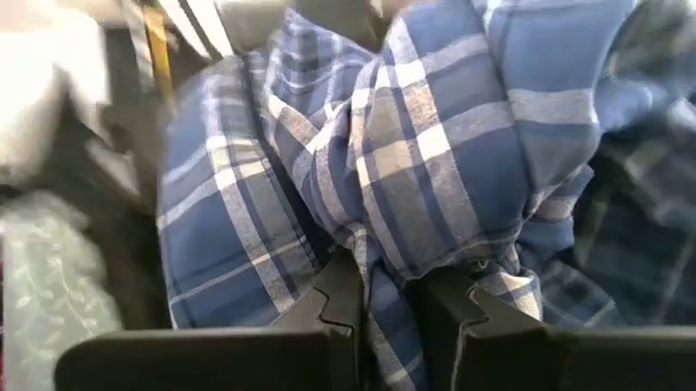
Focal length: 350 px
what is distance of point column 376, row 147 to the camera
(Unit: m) approximately 0.081 metres
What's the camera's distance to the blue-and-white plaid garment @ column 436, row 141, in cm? approximately 7.8 centimetres
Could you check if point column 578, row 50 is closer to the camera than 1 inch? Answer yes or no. no
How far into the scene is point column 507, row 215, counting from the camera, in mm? approximately 77 millimetres
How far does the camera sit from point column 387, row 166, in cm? approximately 8.0 centimetres
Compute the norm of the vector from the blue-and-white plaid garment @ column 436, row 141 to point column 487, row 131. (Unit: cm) approximately 1.1 centimetres
